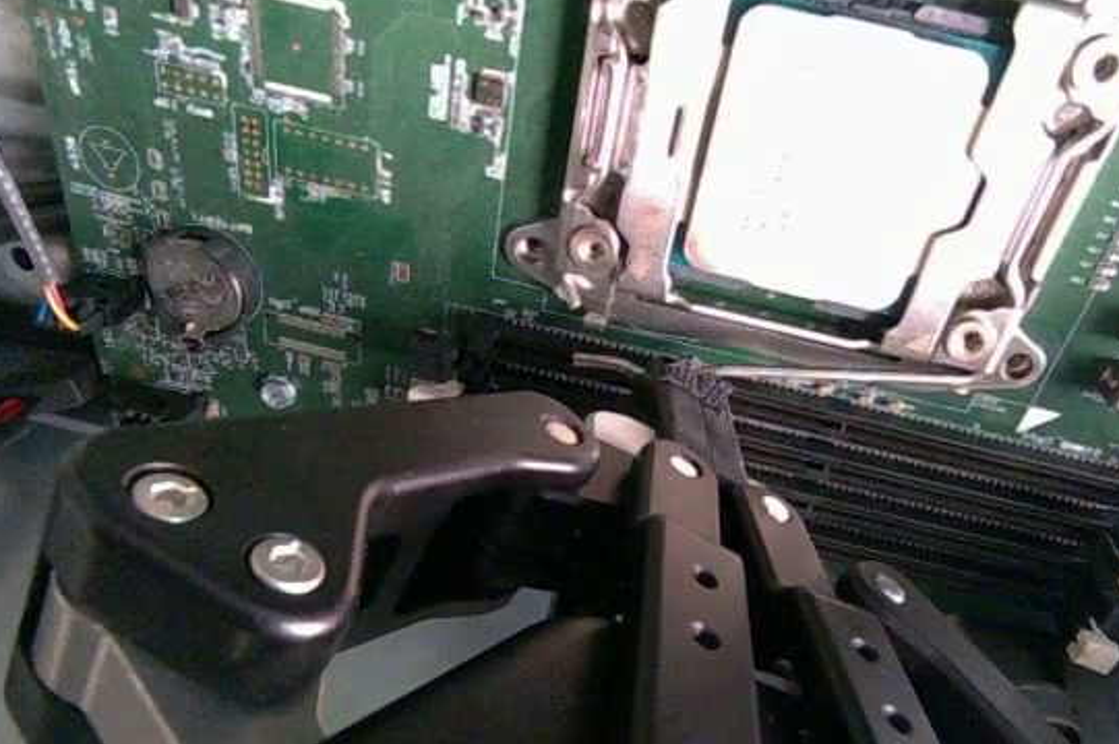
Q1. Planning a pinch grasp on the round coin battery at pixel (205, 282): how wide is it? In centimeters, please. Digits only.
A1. 2.4

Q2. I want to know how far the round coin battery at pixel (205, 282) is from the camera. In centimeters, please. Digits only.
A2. 16.3

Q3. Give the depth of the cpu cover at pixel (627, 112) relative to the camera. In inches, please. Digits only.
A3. 5.2

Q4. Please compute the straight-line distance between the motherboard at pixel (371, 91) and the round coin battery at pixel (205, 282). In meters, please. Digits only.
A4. 0.053

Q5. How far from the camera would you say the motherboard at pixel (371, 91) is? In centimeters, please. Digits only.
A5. 14.3

